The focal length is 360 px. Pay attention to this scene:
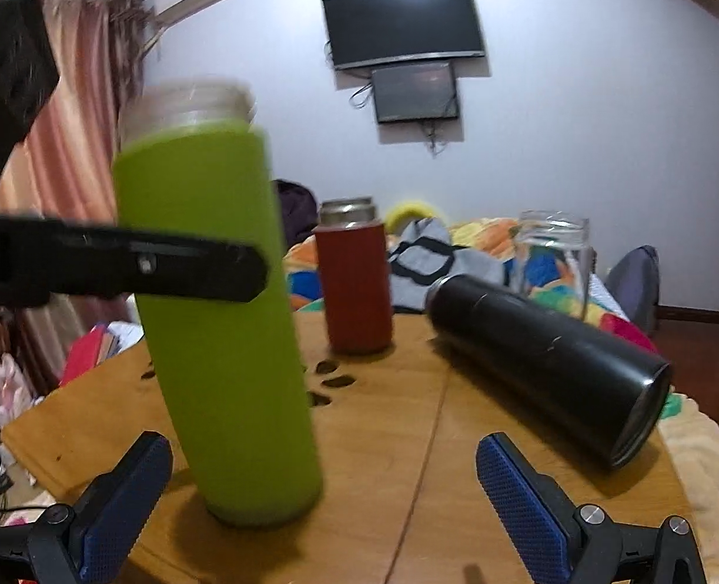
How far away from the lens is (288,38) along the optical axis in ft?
5.300

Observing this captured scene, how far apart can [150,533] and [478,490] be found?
0.165 meters

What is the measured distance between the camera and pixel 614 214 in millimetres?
1488

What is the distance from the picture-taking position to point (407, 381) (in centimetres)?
25.9

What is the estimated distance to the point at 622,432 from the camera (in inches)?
5.07

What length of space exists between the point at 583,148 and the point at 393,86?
0.962 meters

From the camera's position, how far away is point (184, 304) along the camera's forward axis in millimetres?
103

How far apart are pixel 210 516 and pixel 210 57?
2.380 meters

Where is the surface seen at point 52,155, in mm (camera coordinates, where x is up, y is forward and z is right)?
(797, 1303, -1568)

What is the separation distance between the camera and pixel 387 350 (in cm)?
31.2

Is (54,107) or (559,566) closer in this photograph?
(559,566)

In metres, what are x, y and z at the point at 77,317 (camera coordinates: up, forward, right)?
(-0.089, 1.440, -1.420)

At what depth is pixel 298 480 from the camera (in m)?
0.136

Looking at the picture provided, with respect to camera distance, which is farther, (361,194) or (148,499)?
(361,194)

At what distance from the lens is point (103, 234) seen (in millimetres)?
71

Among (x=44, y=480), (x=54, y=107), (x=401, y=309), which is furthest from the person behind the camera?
(x=54, y=107)

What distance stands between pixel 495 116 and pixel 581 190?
545mm

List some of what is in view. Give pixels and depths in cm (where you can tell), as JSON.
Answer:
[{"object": "clear glass jar", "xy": [556, 263]}, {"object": "black flask", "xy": [547, 369], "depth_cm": 18.2}, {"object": "round wooden table", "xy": [424, 474], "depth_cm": 16.8}, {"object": "green cup", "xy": [224, 333], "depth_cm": 10.8}, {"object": "red flask", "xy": [356, 280], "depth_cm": 28.7}]
